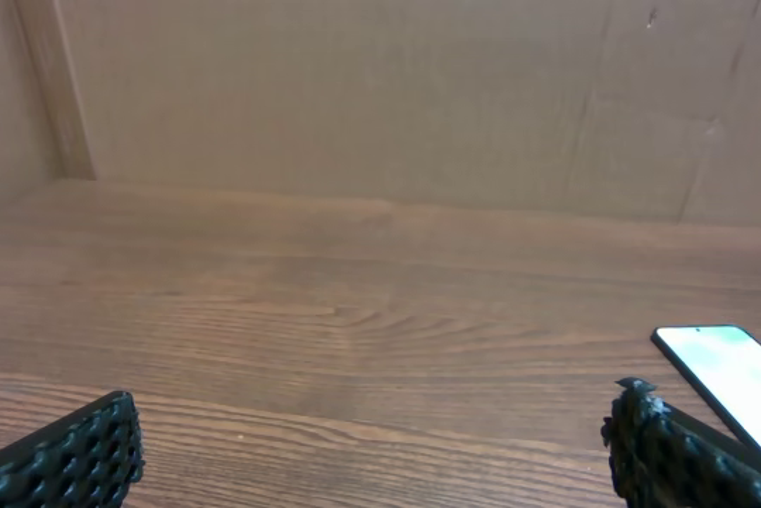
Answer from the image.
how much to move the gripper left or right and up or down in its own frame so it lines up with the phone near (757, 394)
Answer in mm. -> right: 275; down: 153
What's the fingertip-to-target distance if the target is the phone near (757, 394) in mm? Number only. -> 357
